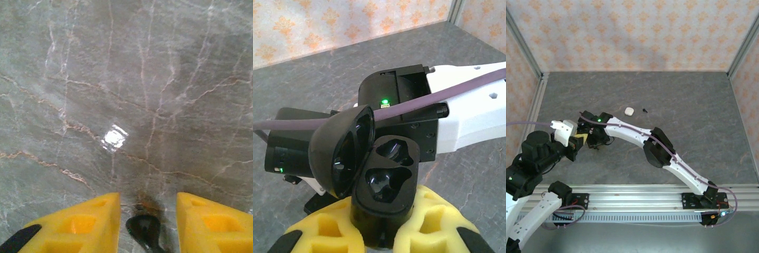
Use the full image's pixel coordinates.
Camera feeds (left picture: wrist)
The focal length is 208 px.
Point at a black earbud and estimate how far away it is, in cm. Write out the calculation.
Location: (144, 229)
Edge pixels: (132, 237), (159, 232)
Size in the image = √((159 - 132)² + (237 - 232)²) = 27 px
Real size ≈ 1.2 cm
Depth = focal length · real size / size in the image = 208 · 1.2 / 27 = 9.2 cm
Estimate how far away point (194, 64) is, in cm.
7.7
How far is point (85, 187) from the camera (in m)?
0.107
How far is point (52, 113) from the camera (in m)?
0.101
